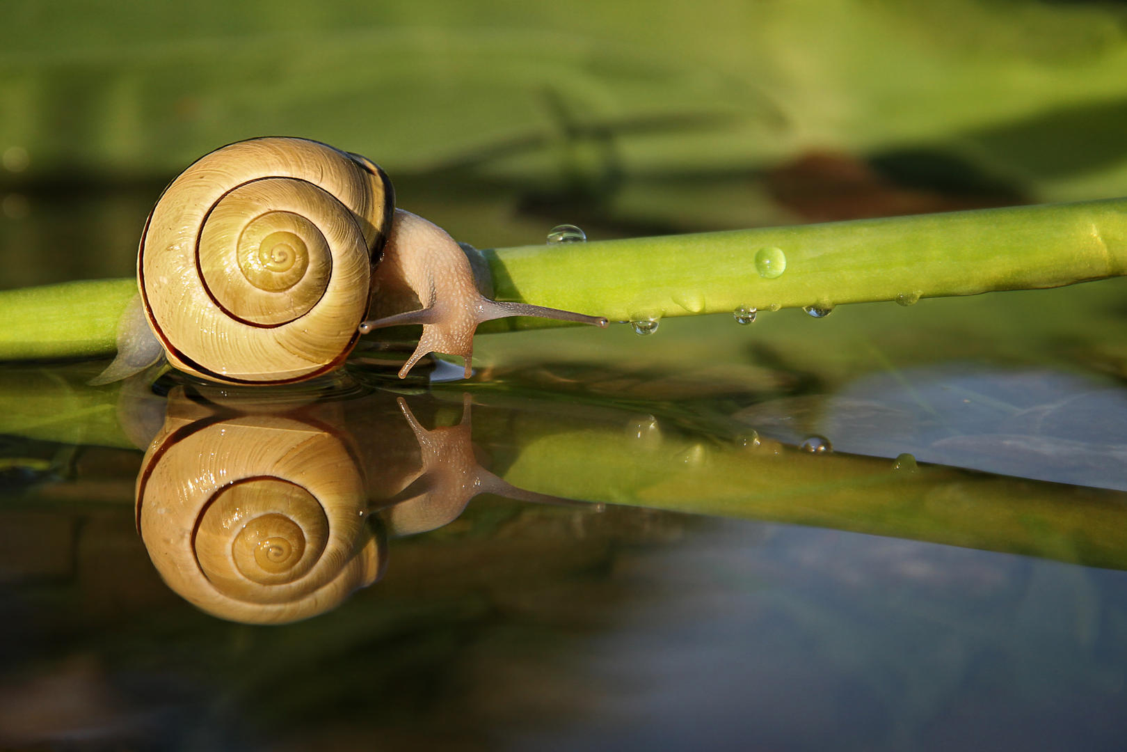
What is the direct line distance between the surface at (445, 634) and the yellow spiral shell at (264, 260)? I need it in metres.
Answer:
0.038 m
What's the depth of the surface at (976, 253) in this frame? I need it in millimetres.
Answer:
105 mm
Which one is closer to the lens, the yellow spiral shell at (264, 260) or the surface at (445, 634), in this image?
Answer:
the surface at (445, 634)
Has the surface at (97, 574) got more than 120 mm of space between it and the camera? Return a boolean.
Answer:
false
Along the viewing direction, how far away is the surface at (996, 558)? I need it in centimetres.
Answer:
8.6 cm
